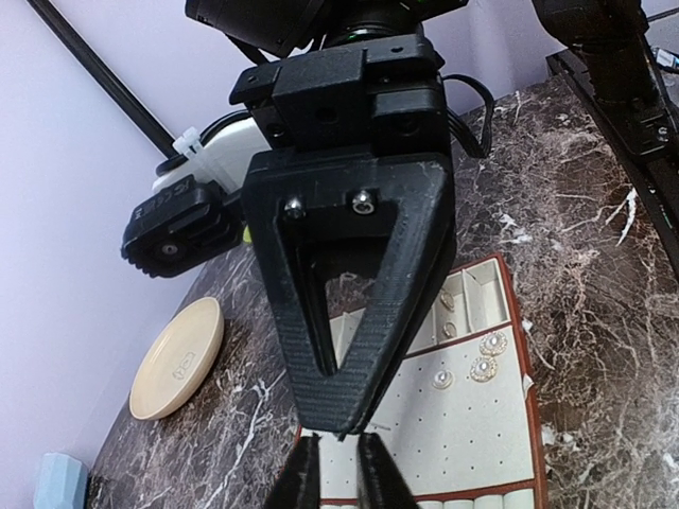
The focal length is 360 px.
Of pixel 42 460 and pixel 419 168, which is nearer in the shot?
pixel 419 168

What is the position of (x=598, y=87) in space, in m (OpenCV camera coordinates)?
(0.252, -0.158, 0.251)

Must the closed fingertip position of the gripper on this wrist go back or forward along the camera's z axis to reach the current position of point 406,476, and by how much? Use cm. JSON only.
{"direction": "forward", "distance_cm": 6.8}

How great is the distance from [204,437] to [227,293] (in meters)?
0.253

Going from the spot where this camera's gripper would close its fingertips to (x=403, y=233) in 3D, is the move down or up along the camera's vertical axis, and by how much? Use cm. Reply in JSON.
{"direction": "up", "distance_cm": 6.0}

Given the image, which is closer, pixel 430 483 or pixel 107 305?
pixel 430 483

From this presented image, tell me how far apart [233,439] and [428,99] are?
1.041 ft

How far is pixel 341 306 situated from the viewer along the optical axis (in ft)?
1.116

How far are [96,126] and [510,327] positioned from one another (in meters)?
0.807

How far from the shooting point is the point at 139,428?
42.0cm

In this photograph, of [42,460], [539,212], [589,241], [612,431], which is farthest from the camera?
[42,460]

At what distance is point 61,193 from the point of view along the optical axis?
546 millimetres

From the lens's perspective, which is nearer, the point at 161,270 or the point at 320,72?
the point at 320,72

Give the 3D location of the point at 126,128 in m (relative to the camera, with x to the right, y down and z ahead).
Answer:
(-0.451, -0.282, 0.686)

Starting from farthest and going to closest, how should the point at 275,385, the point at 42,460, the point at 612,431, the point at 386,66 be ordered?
the point at 42,460, the point at 275,385, the point at 612,431, the point at 386,66

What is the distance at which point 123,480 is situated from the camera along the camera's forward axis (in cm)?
35.4

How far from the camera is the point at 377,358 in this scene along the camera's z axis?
91mm

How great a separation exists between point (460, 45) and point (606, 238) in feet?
1.238

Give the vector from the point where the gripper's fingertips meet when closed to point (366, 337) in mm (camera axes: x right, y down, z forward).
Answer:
(7, -33, 1)

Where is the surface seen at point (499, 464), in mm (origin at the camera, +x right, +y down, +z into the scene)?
(77, 95, 135)

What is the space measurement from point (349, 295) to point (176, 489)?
0.265 meters

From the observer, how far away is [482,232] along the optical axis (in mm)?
285

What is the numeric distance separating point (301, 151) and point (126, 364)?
2.050 feet

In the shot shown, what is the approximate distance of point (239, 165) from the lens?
14.6 centimetres

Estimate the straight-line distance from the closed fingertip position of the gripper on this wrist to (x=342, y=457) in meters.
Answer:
0.121

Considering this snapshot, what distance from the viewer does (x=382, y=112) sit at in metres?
0.088

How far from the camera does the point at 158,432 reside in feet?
1.262
